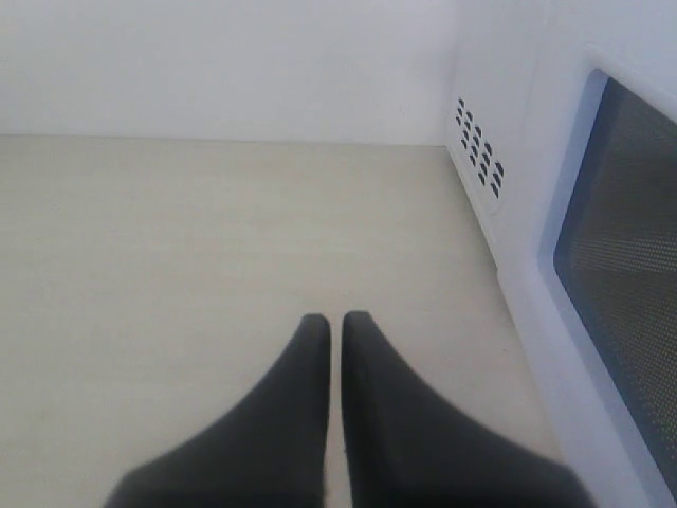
which is nearer, pixel <311, 101> or pixel <336, 310> Pixel <336, 310> is nearer the lens.
closer to camera: pixel <473, 310> or pixel <70, 416>? That's pixel <70, 416>.
What's the camera's distance to pixel <250, 373>? 13.5 inches, roughly.
Given pixel <49, 467> and pixel <103, 127>, return the one closer to the camera. Pixel <49, 467> is closest.
Please give distance of pixel <311, 101> from pixel <49, 467>. That's roughly 17.3 inches.
Pixel <70, 416> is how far from pixel <336, 310>? I'd say 7.3 inches.
